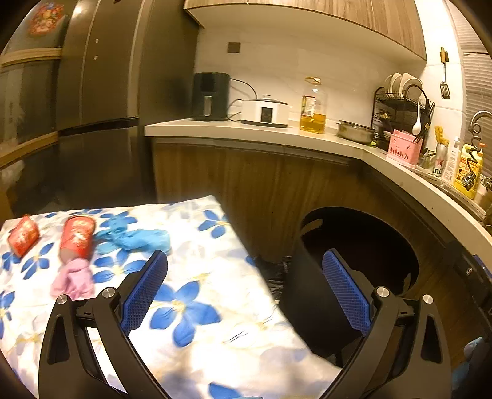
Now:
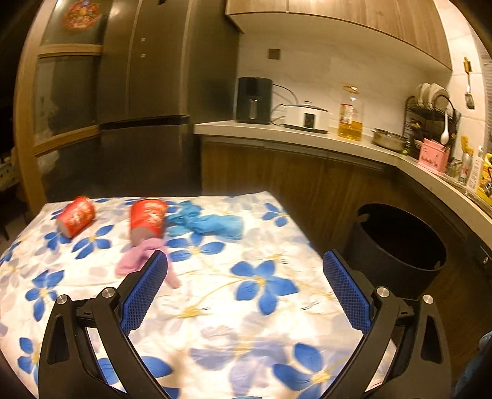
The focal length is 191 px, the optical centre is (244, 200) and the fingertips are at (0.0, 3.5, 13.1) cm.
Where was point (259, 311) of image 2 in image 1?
[173, 343]
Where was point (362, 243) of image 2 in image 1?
[302, 259]
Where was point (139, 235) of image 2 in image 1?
[66, 256]
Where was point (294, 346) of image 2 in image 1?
[208, 385]
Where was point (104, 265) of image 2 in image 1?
[43, 285]
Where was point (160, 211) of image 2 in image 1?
[86, 230]
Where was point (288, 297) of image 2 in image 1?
[208, 327]
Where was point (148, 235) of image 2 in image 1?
[73, 256]
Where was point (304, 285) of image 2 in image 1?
[229, 312]
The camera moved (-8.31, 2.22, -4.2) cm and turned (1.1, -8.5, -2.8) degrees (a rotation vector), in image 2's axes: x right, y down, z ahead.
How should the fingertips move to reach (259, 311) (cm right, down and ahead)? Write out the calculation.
Match in image 1: (173, 343)
Lens distortion: too large to triangulate
Estimated depth ≈ 20.8 cm
Right of the camera ≈ 1.9 cm
Down from the camera ≈ 13.9 cm
Offset = (right, down, depth) - fingertips = (1.9, 13.9, 20.8) - (0.0, 3.5, 13.1) = (1.9, 10.4, 7.7) cm
Between the fingers? no
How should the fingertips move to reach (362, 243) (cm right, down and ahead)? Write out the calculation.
Match in image 1: (302, 259)
Lens distortion: too large to triangulate
Estimated depth ≈ 25.6 cm
Right of the camera ≈ 18.7 cm
Down from the camera ≈ 6.8 cm
Offset = (right, down, depth) - fingertips = (18.7, 6.8, 25.6) - (0.0, 3.5, 13.1) = (18.7, 3.3, 12.5) cm
Between the fingers? no
